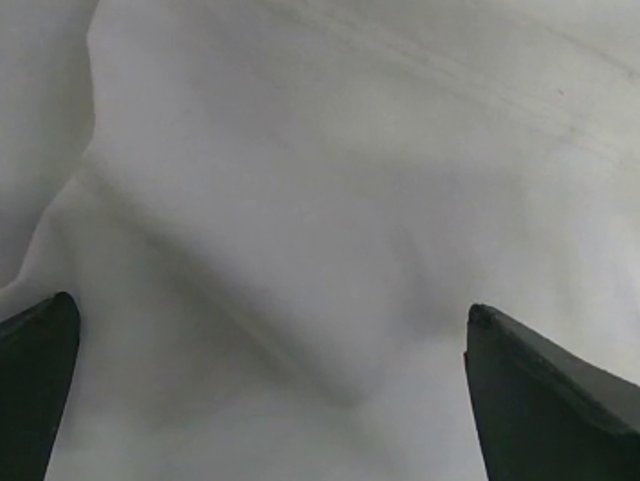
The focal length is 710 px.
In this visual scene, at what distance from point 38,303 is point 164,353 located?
0.108 ft

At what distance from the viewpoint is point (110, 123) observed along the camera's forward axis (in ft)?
0.463

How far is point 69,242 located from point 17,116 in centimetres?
2.8

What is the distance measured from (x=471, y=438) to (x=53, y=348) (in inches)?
4.71

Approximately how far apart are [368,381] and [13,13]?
0.382 feet

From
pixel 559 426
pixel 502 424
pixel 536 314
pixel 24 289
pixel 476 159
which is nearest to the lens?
pixel 559 426

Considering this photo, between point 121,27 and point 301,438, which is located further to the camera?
point 301,438

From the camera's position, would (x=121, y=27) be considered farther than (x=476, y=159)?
No

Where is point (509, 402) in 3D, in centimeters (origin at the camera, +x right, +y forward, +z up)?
(3.2, 12.0, -2.7)

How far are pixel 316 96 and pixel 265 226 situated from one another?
0.101ft

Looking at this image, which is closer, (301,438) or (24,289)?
(24,289)

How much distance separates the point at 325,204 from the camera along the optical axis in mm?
164

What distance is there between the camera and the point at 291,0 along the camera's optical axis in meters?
0.146

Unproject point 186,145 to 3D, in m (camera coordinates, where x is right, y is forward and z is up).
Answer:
(-0.028, 0.147, 0.020)

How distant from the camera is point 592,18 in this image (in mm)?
174

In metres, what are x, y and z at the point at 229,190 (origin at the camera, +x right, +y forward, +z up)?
(-0.020, 0.152, 0.011)

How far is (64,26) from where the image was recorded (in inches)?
5.21

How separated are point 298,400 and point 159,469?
0.038m

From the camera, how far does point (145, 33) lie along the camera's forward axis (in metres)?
0.138

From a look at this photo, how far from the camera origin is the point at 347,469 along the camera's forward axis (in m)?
0.189

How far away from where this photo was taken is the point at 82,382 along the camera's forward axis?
0.157 meters

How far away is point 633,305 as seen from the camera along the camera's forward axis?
0.691 feet

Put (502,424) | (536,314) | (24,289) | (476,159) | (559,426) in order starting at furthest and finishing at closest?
1. (536,314)
2. (476,159)
3. (24,289)
4. (502,424)
5. (559,426)
